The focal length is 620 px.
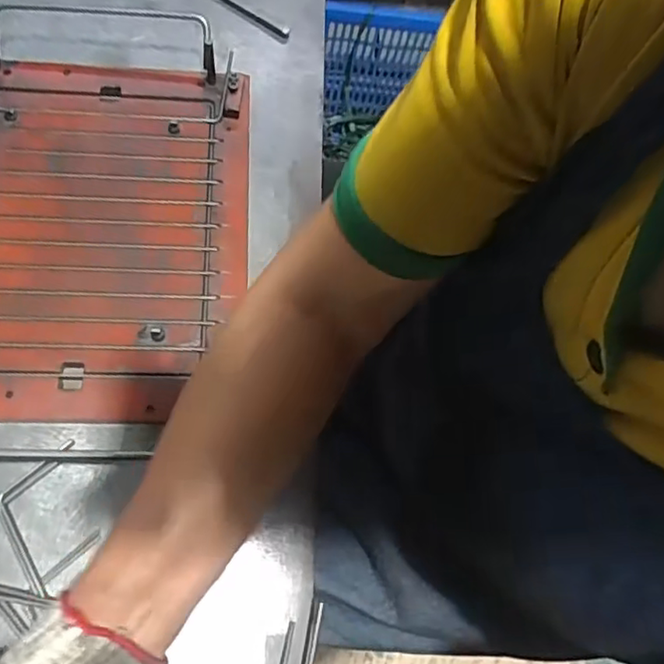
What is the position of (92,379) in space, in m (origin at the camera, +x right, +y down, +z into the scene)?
(-0.166, 0.032, 0.416)

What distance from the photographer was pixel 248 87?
512 mm

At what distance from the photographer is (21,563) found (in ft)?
1.237

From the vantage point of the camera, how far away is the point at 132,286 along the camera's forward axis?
1.442 ft

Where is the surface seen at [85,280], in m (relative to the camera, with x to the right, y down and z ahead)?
(-0.180, -0.038, 0.434)

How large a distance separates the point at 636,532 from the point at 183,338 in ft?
0.972

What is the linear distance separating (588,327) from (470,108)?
0.094m

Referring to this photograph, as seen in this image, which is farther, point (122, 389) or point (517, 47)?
point (122, 389)

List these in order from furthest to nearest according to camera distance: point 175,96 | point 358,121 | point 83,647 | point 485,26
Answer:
point 358,121 → point 175,96 → point 83,647 → point 485,26

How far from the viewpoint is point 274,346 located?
1.018 ft

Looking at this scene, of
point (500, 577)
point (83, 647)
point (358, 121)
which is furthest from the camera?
point (358, 121)

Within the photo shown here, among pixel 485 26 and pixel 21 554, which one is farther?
pixel 21 554

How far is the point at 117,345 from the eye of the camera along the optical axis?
42.5cm

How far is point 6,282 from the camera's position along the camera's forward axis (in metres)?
0.423

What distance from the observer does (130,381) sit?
1.380 ft

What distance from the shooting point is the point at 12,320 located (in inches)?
16.37

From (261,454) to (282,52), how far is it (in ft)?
1.305

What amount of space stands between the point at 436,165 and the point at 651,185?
7.6 centimetres

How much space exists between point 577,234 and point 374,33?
3.575ft

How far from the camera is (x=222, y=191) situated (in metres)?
0.478

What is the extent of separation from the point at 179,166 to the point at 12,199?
128 millimetres

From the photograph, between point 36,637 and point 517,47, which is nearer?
point 517,47

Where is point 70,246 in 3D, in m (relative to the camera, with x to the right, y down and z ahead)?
(-0.195, -0.064, 0.441)
